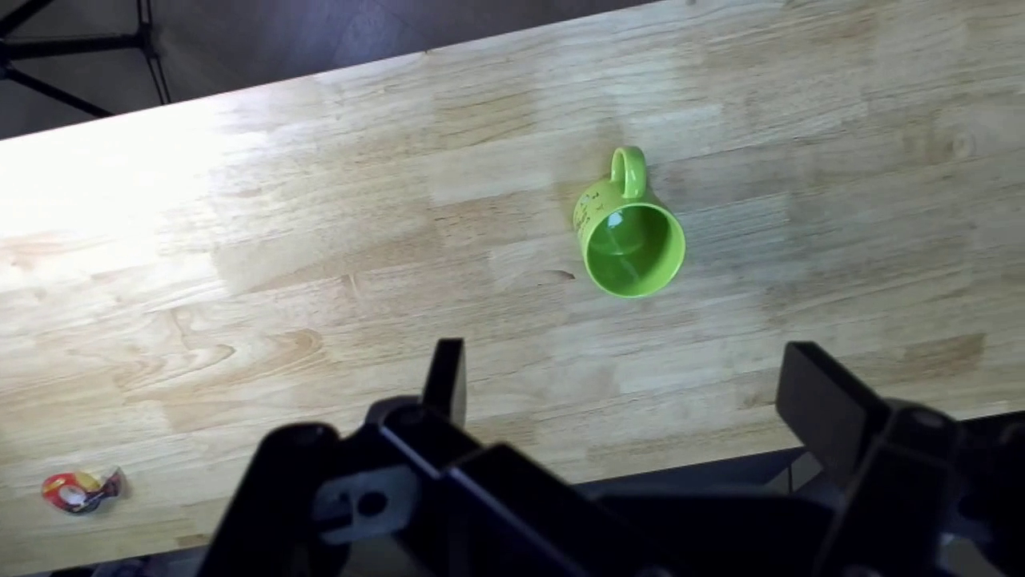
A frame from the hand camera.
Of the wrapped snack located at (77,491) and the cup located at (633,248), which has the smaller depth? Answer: cup
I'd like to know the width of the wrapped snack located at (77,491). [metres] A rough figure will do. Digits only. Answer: 0.05
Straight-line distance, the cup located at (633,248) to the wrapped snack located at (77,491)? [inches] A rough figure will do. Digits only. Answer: 28
